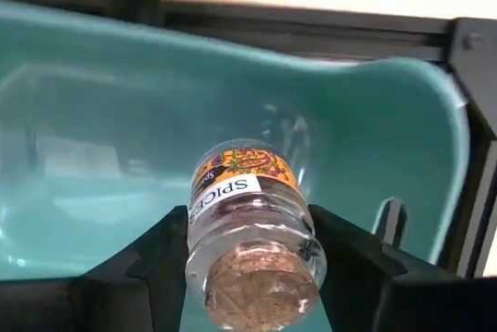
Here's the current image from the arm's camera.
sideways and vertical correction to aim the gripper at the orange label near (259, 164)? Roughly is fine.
right 0 inches and up 1 inch

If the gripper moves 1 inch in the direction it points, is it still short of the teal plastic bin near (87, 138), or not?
yes

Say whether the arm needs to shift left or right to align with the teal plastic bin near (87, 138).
left

